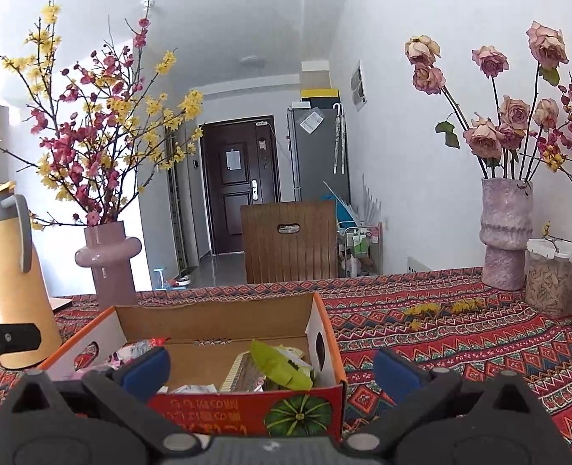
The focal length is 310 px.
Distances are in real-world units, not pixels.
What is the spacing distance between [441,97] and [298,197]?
2203mm

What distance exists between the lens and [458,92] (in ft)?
2.961

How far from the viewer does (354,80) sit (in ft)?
7.401

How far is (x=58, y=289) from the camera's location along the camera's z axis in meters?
2.612

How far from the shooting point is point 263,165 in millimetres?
4840

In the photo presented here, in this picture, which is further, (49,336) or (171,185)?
(171,185)

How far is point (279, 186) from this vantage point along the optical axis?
15.886 ft

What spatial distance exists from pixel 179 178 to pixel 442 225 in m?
3.411

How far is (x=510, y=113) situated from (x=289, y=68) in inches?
156.44

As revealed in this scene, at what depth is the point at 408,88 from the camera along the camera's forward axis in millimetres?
1326

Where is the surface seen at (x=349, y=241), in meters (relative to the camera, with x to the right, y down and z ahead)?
(0.426, 0.055, 2.063)

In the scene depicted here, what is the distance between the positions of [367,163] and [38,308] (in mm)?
2272

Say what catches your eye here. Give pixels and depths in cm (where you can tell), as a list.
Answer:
- jar (552, 278)
- rose vase (506, 240): 52.9 cm

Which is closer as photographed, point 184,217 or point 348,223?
point 348,223

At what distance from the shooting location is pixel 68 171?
43.9 cm

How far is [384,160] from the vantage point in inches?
74.37

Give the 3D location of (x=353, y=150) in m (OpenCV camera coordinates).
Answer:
(0.610, -0.750, 2.733)
